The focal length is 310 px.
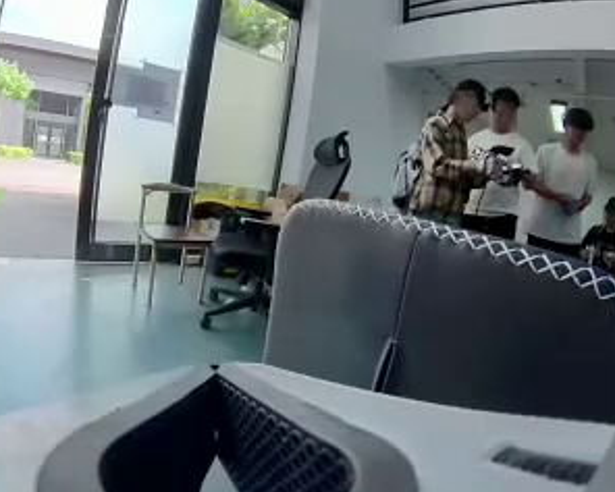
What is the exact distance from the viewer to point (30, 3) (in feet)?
3.646

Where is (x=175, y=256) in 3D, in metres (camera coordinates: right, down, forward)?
(-1.055, 0.100, 2.393)

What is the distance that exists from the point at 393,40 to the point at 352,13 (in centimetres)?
67.5

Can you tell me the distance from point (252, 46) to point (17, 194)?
2250 millimetres

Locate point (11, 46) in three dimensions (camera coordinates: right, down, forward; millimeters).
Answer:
(-1765, -1262, 1133)

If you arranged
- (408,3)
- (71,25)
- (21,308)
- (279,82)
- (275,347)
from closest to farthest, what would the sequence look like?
(275,347) → (21,308) → (71,25) → (279,82) → (408,3)

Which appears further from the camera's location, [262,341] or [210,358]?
[262,341]

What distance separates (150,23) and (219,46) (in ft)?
1.969

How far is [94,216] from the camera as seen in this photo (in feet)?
5.965

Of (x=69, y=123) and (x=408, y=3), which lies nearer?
(x=69, y=123)

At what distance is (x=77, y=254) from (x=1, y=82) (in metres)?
1.317

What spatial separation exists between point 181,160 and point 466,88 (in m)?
1.944

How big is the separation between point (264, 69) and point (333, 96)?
26.72 inches

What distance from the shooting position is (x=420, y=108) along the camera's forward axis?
3.897m

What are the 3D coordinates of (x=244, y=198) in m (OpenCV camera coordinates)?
(-0.553, -0.427, 2.746)

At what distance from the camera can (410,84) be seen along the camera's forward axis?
142.20 inches

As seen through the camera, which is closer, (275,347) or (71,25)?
(275,347)

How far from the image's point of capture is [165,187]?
1.795m

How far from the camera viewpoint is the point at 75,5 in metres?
1.330

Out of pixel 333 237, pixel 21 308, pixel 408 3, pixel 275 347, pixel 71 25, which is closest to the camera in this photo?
pixel 333 237

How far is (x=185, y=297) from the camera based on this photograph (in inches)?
72.86

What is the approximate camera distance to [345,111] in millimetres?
2925

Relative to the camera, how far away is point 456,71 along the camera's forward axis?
370.6 centimetres
